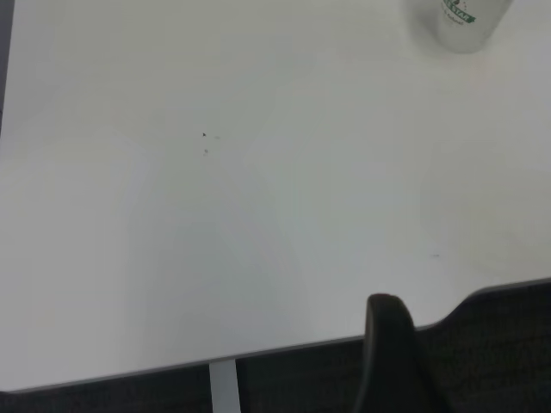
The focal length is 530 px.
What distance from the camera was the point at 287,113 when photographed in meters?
0.57

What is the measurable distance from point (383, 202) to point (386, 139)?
0.241 ft

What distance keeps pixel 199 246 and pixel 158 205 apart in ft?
0.21

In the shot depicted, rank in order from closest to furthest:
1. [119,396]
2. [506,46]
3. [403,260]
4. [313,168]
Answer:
1. [403,260]
2. [313,168]
3. [506,46]
4. [119,396]

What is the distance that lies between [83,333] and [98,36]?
35.5cm

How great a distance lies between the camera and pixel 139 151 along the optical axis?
1.849 ft

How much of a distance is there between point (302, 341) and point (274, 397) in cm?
96.7

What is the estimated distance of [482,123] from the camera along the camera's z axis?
1.817 ft

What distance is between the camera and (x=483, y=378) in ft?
4.44

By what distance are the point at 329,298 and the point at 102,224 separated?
23.8 cm

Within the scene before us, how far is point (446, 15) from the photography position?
0.57m

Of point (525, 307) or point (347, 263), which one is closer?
point (347, 263)

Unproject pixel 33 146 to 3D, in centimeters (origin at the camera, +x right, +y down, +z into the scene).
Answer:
(-26.7, -7.1, 57.3)

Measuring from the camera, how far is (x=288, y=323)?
0.48 meters

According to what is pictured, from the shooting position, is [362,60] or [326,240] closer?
[326,240]

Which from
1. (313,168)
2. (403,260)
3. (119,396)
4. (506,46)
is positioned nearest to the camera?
(403,260)

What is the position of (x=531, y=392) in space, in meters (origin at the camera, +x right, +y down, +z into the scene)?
(0.627, 0.452, 1.335)

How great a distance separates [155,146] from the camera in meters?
0.56

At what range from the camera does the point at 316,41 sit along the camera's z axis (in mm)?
612

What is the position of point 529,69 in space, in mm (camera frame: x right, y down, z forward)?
(270, -156, 579)

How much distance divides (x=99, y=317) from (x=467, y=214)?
36.0 cm

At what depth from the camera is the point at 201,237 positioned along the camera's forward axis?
0.52 metres

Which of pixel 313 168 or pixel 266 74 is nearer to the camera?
pixel 313 168
